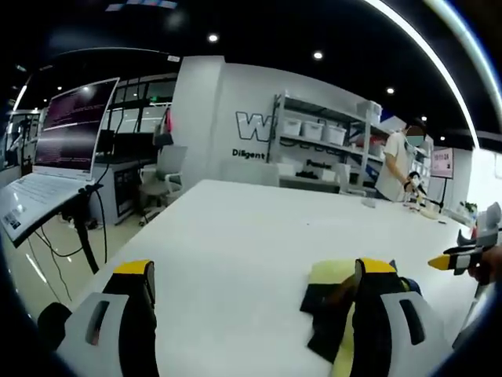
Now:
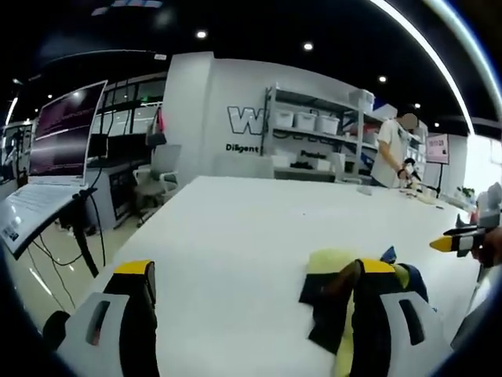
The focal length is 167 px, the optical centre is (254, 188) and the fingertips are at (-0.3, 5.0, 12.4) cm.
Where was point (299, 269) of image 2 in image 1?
[301, 279]
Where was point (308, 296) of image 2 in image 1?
[309, 305]
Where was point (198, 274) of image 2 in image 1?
[199, 277]
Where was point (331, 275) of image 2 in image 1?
[333, 286]
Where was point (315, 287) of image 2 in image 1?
[317, 297]
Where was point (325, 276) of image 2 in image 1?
[327, 287]
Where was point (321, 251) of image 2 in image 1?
[325, 263]
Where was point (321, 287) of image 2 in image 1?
[322, 297]
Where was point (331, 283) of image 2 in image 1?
[332, 294]
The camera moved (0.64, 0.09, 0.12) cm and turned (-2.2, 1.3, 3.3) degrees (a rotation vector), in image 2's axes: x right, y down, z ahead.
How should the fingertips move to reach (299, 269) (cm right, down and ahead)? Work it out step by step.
Match in image 1: (301, 279)
Lens distortion: too large to triangulate
Depth ≈ 27.2 cm
Right of the camera ≈ 8.1 cm
Down from the camera ≈ 14.9 cm
Offset = (right, down, depth) - fingertips = (8.1, 14.9, 27.2) - (-0.3, 5.0, 12.4) = (8.4, 9.9, 14.8) cm
Between the fingers? no
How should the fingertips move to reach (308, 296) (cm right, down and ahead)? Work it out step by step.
Match in image 1: (309, 305)
Lens distortion: too large to triangulate
Depth ≈ 19.7 cm
Right of the camera ≈ 7.8 cm
Down from the camera ≈ 15.8 cm
Offset = (right, down, depth) - fingertips = (7.8, 15.8, 19.7) - (-0.3, 5.0, 12.4) = (8.1, 10.8, 7.3) cm
Between the fingers? no
